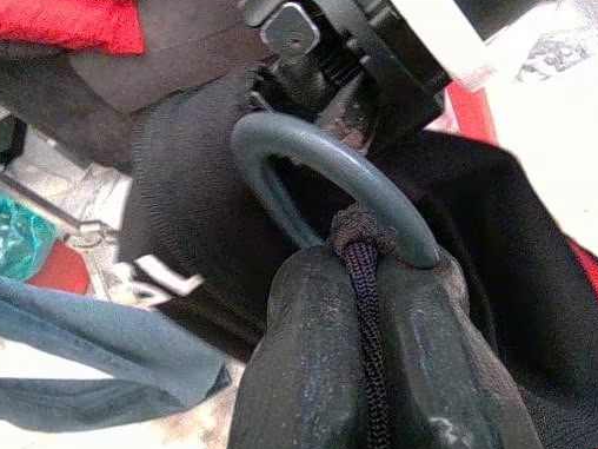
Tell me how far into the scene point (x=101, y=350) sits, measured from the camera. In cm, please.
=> Estimated at 54.1 cm.
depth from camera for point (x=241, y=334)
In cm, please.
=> Roughly 16.8 cm.
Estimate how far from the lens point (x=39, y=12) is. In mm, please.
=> Maybe 844 mm.
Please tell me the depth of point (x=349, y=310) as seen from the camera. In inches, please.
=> About 2.6 in from the camera.
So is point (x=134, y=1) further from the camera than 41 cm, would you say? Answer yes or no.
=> yes
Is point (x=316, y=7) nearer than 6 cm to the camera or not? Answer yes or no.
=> no
